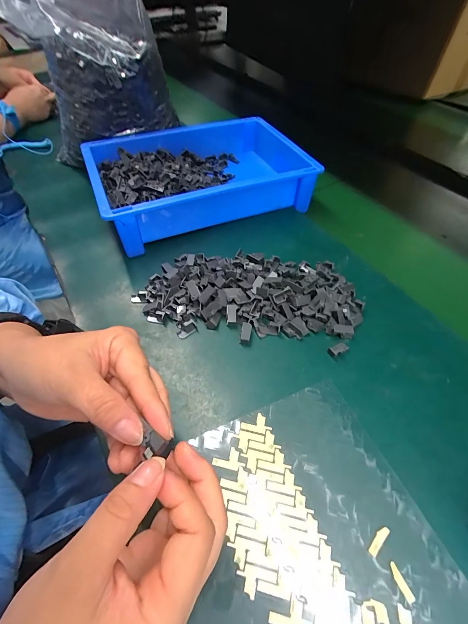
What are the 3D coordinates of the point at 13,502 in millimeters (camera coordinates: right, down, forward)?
(-153, 132, 209)

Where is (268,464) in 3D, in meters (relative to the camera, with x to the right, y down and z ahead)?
(0.029, 0.126, 0.250)

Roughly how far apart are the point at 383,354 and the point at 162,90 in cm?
49.5

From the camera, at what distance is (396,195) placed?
56.7 centimetres

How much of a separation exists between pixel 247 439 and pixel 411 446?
0.140 metres

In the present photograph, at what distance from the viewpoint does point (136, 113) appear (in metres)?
0.459

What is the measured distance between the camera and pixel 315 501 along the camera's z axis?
0.232m

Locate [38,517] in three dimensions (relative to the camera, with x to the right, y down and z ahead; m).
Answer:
(-0.167, 0.176, 0.258)

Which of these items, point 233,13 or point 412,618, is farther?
point 233,13

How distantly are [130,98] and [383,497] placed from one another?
0.565 m

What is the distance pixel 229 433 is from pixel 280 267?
0.679ft

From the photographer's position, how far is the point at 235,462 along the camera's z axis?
0.823 ft

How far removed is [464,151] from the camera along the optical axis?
0.638 m

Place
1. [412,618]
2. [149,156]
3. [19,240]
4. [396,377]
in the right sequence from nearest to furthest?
[412,618] < [396,377] < [149,156] < [19,240]

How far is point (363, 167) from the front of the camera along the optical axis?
0.663 metres

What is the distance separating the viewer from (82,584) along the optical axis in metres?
0.120

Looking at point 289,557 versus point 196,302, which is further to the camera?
point 196,302

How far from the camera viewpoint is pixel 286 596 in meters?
0.200

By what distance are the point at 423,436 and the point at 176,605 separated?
232 millimetres

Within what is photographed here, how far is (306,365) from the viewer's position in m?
0.305

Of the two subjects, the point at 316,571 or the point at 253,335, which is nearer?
the point at 316,571

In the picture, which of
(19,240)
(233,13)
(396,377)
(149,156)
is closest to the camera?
(396,377)

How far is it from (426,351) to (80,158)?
1.991ft
